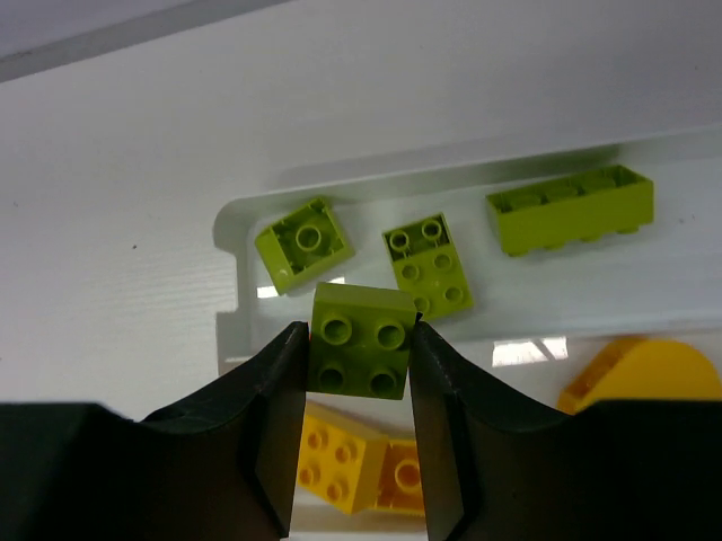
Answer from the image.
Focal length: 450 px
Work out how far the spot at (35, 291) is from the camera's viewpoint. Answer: 0.282 m.
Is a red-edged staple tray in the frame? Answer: No.
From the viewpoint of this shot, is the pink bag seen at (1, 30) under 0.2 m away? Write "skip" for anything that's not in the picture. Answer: skip
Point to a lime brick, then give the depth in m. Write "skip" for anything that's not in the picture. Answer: (363, 338), 0.136 m
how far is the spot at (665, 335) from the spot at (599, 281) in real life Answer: 0.036 m.
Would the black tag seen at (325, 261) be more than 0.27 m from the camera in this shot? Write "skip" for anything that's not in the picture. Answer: skip
